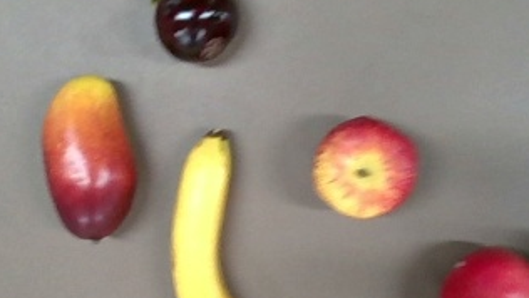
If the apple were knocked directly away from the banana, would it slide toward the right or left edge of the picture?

right

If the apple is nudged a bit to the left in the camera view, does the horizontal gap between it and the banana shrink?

yes

